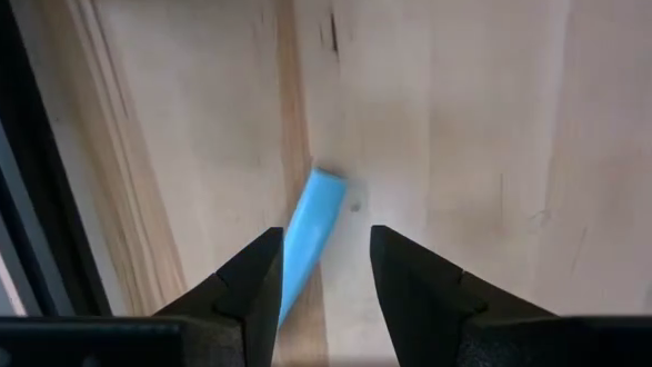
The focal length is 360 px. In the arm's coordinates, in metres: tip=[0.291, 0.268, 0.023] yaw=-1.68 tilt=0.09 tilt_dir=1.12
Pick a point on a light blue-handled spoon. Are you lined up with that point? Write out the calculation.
Light blue-handled spoon: at (313, 218)
Where the gripper would land: (332, 213)
Gap right in the picture ≈ -0.007 m
Gap up in the picture ≈ -0.002 m
Picture right, in the arm's axes = (cos(yaw), sin(yaw)) = (cos(-1.68), sin(-1.68)) = (-0.109, -0.994)
Picture up, in the arm's axes = (-sin(yaw), cos(yaw)) = (0.994, -0.109)
Move = gap right × picture right + gap up × picture up = -0.007 × (-0.109, -0.994) + (-0.002) × (0.994, -0.109) = (-0.001, 0.007) m
Goal = tip + move = (0.291, 0.268) + (-0.001, 0.007) = (0.290, 0.275) m
Length of the move = √((-0.001)² + 0.007²) = 0.007 m
Lined up (within 0.02 m)? 0.007 < 0.02, so yes
